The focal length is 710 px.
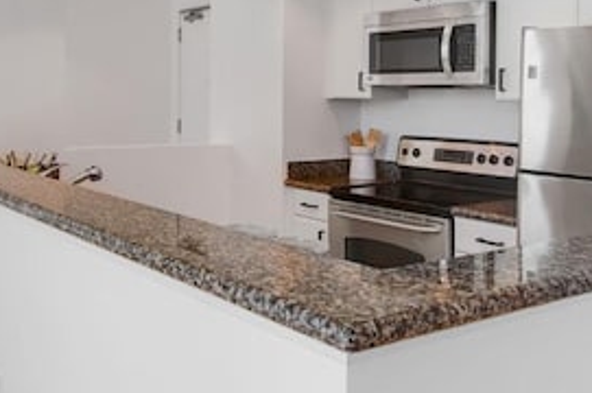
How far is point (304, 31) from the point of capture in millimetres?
3974

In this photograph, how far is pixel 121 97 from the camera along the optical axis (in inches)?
238

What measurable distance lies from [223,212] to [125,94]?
2291mm

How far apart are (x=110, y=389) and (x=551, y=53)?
2.03 m

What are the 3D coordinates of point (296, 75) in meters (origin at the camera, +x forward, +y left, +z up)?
(3.96, 0.01, 0.68)

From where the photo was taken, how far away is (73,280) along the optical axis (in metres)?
1.65

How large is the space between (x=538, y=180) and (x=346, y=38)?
1521 mm

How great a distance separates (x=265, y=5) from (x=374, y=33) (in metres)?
0.64

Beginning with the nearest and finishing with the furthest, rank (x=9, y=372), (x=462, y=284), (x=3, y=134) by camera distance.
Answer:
(x=462, y=284), (x=9, y=372), (x=3, y=134)

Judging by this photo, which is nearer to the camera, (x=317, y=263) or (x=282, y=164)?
(x=317, y=263)

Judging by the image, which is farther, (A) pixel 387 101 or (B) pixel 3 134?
(A) pixel 387 101

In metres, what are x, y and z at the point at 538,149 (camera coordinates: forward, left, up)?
(2.84, -0.87, 0.19)

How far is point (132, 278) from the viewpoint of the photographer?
4.69 feet

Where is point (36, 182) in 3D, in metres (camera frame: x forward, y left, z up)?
(2.06, 0.78, 0.04)

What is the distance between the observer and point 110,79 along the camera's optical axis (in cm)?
598

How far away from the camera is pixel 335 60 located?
13.3 ft

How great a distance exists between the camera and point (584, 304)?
4.23 ft

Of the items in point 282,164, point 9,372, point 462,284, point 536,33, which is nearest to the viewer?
point 462,284

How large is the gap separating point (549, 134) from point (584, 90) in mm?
205

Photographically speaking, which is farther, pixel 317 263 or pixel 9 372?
pixel 9 372

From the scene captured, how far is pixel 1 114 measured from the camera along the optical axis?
10.9 ft

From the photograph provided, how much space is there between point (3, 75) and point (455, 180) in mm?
2359

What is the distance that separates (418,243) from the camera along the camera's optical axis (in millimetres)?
3329
